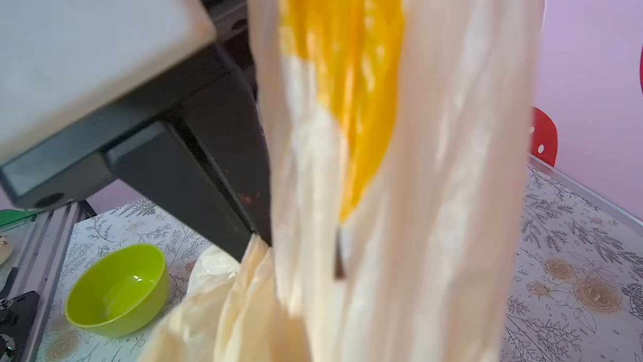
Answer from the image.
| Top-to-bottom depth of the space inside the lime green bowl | 4.2 cm |
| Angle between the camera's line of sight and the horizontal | 36 deg |
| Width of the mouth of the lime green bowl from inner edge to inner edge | 10.6 cm |
